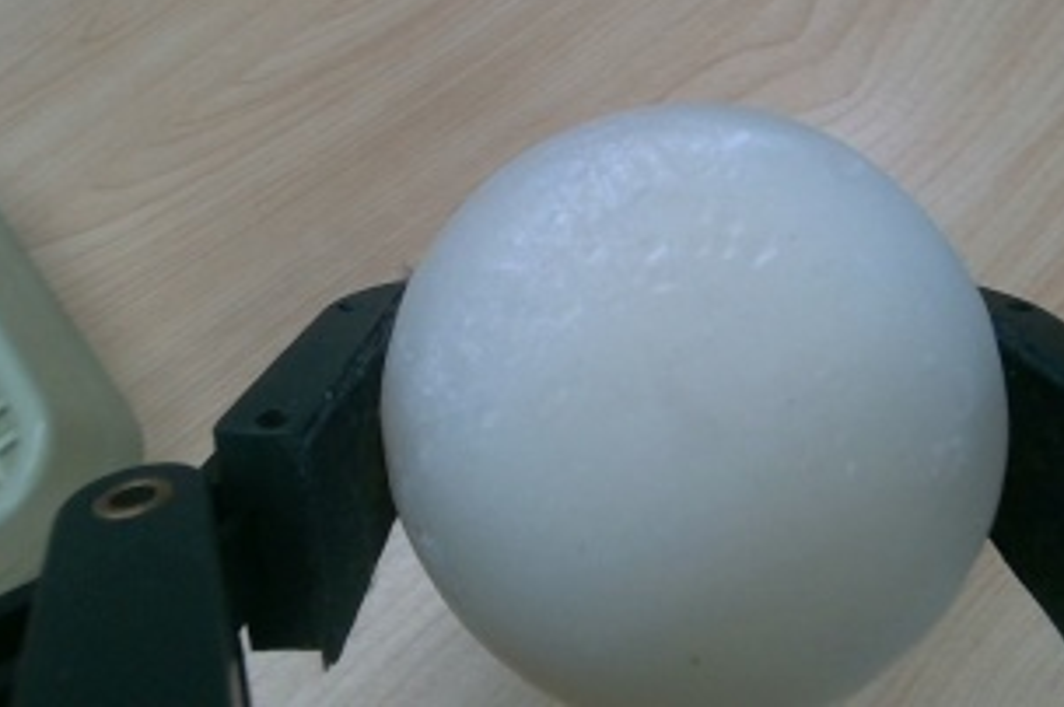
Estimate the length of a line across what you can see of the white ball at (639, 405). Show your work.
Physical span ≈ 6.3 cm
Edge pixels: (383, 405), (1002, 405)
Apparent span = 1002 − 383 = 619 px
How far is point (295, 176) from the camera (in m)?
0.23
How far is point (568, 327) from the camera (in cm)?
7.1
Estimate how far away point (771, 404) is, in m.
0.07
